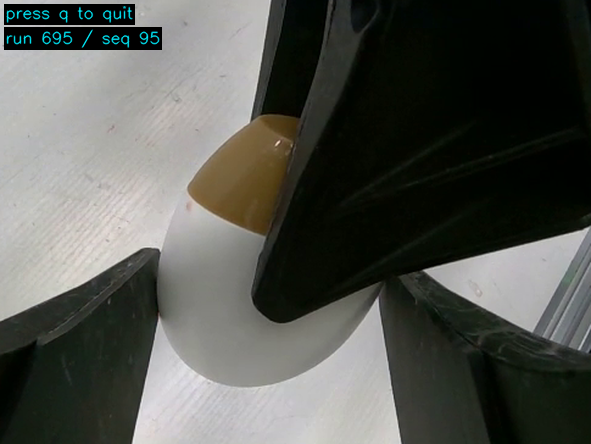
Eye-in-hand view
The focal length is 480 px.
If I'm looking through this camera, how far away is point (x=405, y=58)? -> around 7.1 centimeters
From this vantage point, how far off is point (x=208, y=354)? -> around 13.6 centimeters
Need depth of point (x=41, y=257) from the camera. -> around 24.1 centimeters
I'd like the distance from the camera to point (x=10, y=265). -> around 23.6 centimeters
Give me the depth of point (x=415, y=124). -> around 8.1 centimeters
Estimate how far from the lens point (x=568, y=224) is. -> around 9.5 centimeters
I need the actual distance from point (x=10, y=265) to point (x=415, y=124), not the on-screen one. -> around 22.8 centimeters
